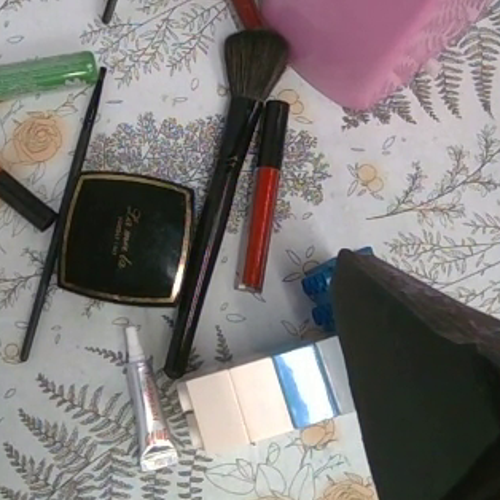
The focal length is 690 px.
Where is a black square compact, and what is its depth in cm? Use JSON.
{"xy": [129, 218], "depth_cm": 35.1}
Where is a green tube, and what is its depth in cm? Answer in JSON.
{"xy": [40, 75], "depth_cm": 37.2}
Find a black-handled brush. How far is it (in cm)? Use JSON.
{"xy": [257, 46], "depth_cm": 37.2}
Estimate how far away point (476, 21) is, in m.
0.390
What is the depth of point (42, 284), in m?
0.361
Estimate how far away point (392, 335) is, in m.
0.113
